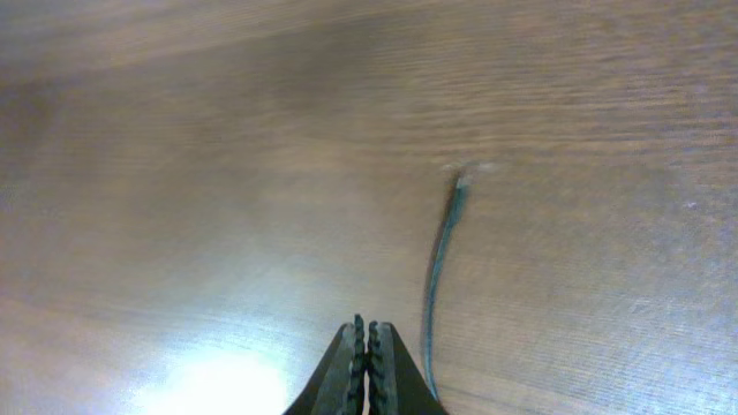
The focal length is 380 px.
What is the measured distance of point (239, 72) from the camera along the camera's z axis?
309mm

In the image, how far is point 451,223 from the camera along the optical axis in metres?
0.242

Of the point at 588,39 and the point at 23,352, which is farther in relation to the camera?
the point at 23,352

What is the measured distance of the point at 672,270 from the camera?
0.637 ft

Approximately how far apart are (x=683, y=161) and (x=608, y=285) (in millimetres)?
74

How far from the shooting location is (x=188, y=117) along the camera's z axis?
1.102 feet

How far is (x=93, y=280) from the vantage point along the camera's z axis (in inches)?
16.02

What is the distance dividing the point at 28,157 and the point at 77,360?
0.252 metres

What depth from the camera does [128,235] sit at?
379 millimetres

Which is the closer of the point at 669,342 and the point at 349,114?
the point at 669,342

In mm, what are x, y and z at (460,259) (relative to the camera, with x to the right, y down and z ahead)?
(61, 34, 240)

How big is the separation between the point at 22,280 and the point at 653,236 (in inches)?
25.73

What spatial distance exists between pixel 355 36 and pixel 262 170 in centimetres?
12.5

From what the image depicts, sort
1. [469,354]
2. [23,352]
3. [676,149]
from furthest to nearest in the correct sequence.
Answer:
[23,352] → [469,354] → [676,149]

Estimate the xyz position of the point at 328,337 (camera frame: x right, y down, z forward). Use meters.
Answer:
(-0.029, 0.099, 0.284)

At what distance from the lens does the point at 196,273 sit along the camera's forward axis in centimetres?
34.0

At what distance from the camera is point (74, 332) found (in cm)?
42.7
